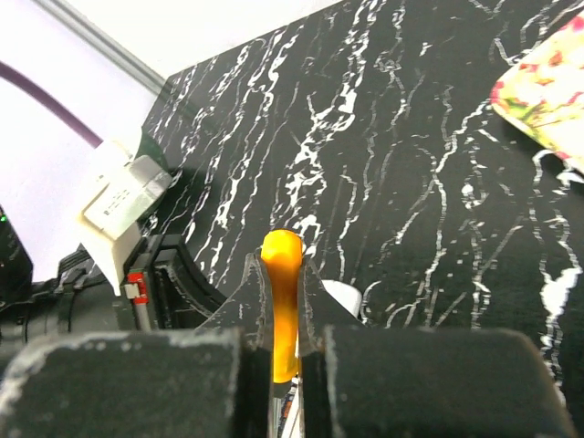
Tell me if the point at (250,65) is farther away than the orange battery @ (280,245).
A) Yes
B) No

A

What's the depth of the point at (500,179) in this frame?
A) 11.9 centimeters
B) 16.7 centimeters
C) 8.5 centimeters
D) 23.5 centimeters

D

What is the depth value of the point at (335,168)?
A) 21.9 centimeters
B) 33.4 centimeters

B

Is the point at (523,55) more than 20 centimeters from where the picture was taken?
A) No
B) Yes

B

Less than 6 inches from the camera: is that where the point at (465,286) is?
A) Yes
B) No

B

